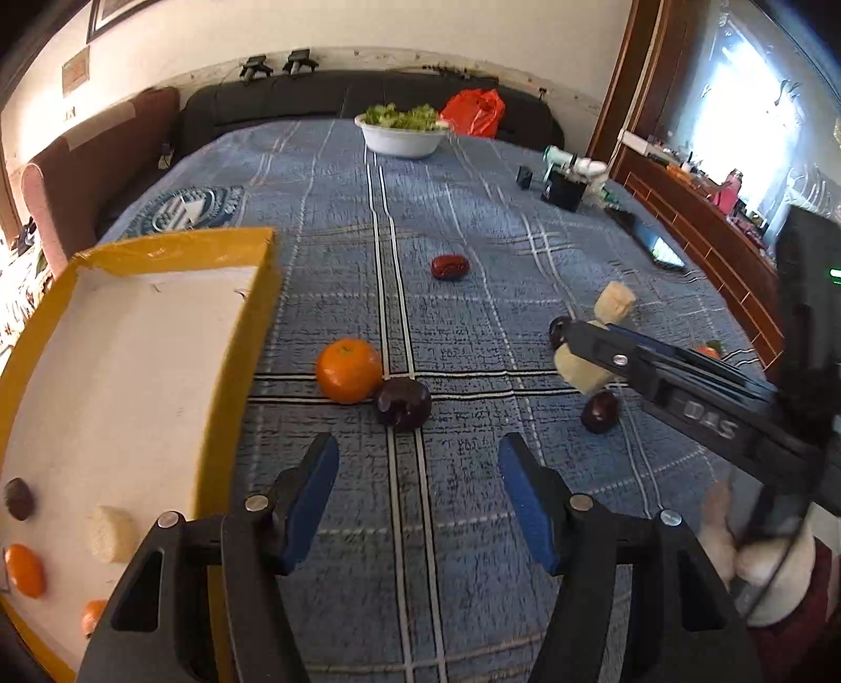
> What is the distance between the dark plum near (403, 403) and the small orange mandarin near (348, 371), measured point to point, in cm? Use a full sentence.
The distance separating the dark plum near (403, 403) and the small orange mandarin near (348, 371) is roughly 3.2 cm.
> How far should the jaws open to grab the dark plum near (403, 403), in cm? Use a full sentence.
The real-world width of the dark plum near (403, 403) is close to 2.8 cm.
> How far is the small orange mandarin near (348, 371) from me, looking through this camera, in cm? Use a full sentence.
The camera is separated from the small orange mandarin near (348, 371) by 15.8 cm.
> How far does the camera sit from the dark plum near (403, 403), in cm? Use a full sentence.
Looking through the camera, the dark plum near (403, 403) is about 15.7 cm away.
